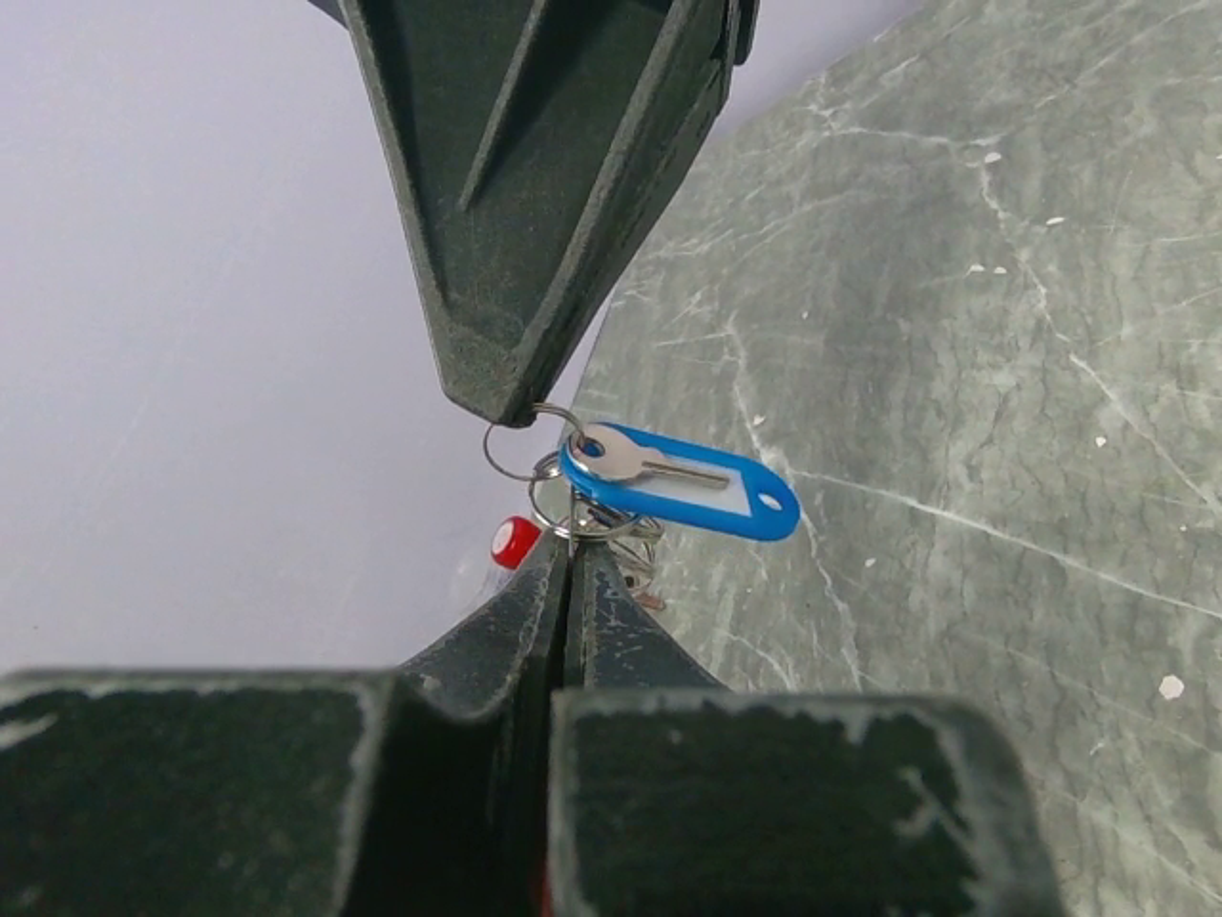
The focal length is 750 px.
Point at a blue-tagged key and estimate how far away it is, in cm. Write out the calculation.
Pixel: (631, 469)
Edge pixels: (562, 453), (799, 512)
Span in pixels = sqrt((799 - 562)^2 + (512 - 453)^2) = 244 px
Actual span ≈ 4.6 cm
Depth = focal length * actual span / span in pixels = 750 * 4.6 / 244 = 14.1 cm
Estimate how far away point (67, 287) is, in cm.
49.3
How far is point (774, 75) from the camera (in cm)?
69.9
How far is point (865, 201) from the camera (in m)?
0.48
